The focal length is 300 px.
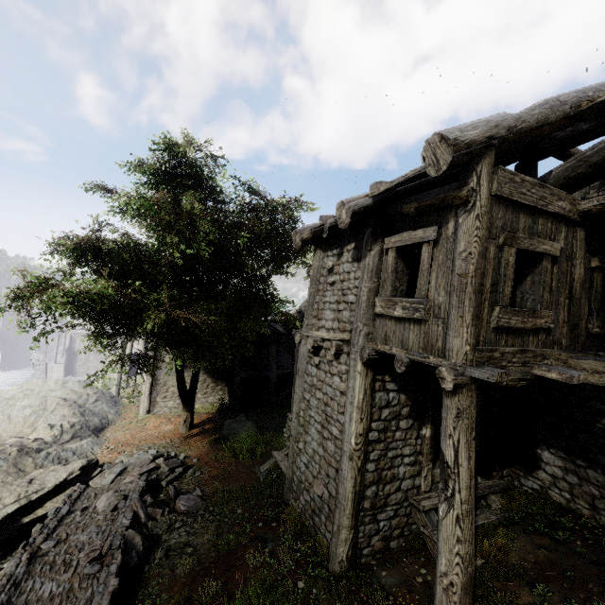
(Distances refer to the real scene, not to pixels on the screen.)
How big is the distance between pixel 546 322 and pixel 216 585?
7.88 meters

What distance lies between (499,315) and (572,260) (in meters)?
2.15

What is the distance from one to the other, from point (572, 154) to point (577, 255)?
586cm

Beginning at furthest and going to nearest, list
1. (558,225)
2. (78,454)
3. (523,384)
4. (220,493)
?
(78,454)
(220,493)
(558,225)
(523,384)

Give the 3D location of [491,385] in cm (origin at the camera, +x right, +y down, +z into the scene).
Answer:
(273, 120, 438)

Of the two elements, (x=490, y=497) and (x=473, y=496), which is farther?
(x=490, y=497)

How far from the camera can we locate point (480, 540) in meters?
6.21

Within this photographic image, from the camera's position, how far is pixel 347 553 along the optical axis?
232 inches

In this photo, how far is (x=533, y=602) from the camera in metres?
4.94

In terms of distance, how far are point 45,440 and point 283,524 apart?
11394 mm

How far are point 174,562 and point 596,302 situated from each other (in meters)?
10.1

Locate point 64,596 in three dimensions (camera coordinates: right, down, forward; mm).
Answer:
(-4375, 5401, 5566)

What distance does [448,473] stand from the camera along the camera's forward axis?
4.22 meters

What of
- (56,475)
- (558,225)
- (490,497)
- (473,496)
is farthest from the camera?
(56,475)

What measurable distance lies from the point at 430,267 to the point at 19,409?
20.7m

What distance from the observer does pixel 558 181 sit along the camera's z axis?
17.9 ft

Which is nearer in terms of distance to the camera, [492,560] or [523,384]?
[523,384]

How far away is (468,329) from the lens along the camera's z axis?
4.30 meters

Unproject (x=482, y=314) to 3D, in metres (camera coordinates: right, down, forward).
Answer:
(2.66, 0.17, 4.47)

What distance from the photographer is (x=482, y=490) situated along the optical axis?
7.00 metres

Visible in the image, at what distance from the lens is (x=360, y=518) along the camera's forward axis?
5.98m

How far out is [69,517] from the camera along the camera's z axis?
775cm

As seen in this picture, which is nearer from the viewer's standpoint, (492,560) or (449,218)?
(449,218)
